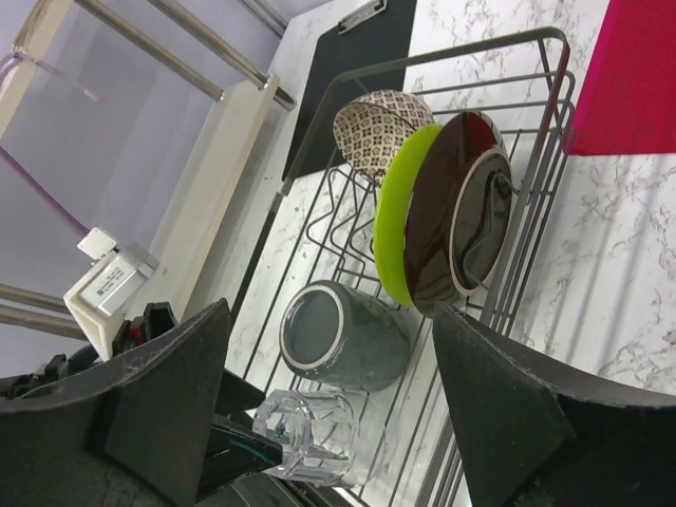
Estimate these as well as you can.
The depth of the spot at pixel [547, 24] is 42.7 cm.
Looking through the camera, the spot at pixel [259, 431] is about 33.9 cm away.
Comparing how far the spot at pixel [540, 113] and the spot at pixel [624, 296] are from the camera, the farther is the spot at pixel [540, 113].
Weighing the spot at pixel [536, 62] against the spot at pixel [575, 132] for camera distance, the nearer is the spot at pixel [575, 132].
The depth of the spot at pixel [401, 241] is 29.5 cm.
